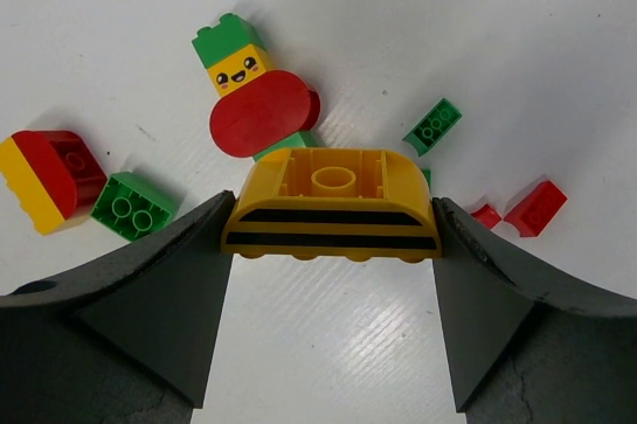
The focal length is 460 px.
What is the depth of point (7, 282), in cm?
32.2
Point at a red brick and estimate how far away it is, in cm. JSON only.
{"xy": [537, 208], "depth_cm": 26.7}
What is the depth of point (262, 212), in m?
0.12
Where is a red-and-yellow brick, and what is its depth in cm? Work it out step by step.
Location: (43, 175)
Endpoints: (25, 130), (81, 219)
Size in the image = sqrt((81 - 25)^2 + (219 - 130)^2) = 105 px
Physical size: about 6.5 cm
Depth = focal length * physical size / size in the image = 460 * 6.5 / 105 = 28.5 cm
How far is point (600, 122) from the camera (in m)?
0.27
